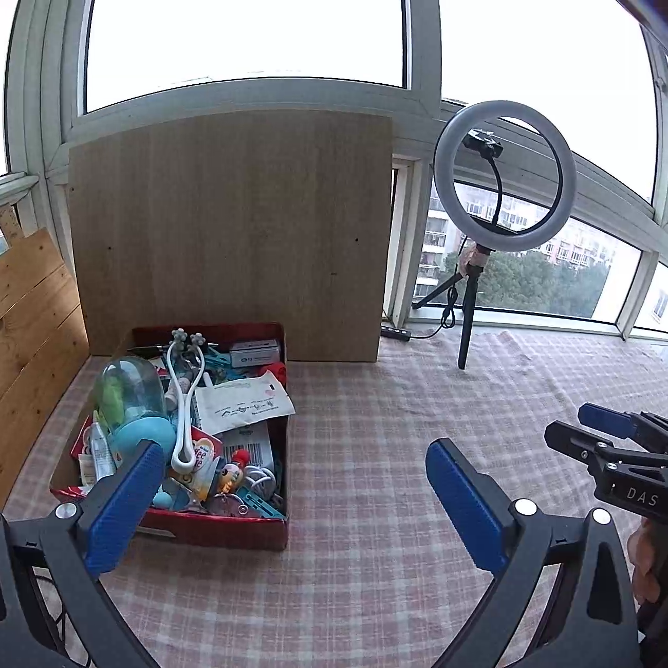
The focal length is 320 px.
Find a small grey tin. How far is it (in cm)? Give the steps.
Pixel: (255, 354)
Endpoints: (230, 357), (280, 348)
Size in pixels = √((280 − 230)² + (357 − 348)²) = 51 px
Actual size ≈ 6.8 cm
Distance = focal length × actual size / size in pixels = 320 × 6.8 / 51 = 42.7 cm
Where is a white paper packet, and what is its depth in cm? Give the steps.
Pixel: (244, 404)
Endpoints: (197, 413), (286, 393)
Size in pixels = √((286 − 197)² + (413 − 393)²) = 91 px
Actual size ≈ 9.7 cm
Distance = focal length × actual size / size in pixels = 320 × 9.7 / 91 = 34.1 cm
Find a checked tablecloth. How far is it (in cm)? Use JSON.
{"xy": [368, 452], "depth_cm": 39.0}
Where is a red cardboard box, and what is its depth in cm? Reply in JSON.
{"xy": [219, 532], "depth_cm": 25.0}
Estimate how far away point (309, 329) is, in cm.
51.4
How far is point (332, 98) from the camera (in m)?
0.370
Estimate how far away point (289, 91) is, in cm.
36.7
